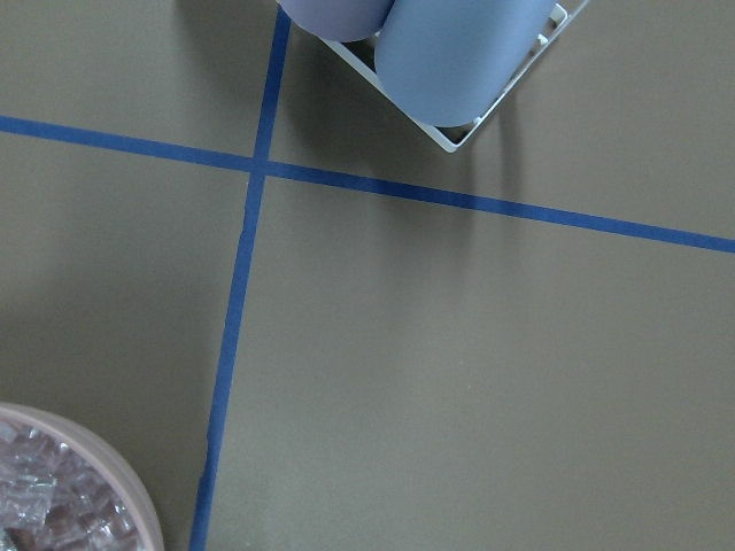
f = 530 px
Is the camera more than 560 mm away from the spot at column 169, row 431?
no
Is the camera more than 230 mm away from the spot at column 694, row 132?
yes
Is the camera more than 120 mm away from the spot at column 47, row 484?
yes
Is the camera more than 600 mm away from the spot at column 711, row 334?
no
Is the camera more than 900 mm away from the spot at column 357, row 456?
no
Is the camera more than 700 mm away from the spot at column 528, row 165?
no
